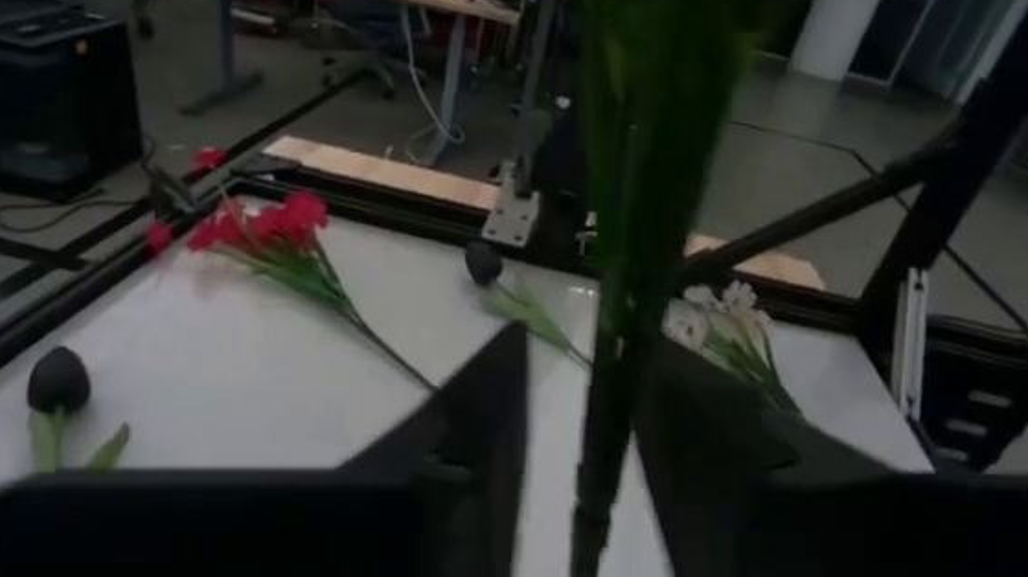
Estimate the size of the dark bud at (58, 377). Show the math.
Actual size ≈ 4.1 cm
Edges: (58, 348), (58, 408)
Size in pixels = 408 - 348 = 60 px
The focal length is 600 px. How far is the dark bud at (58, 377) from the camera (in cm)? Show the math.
Depth = focal length · actual size / size in pixels = 600 · 4.1 / 60 = 41.0 cm
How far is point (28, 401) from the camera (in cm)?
37.5
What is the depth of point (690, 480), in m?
0.076
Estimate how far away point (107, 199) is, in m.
2.160
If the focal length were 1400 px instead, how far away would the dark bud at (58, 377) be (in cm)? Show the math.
Depth = focal length · actual size / size in pixels = 1400 · 4.1 / 60 = 95.7 cm
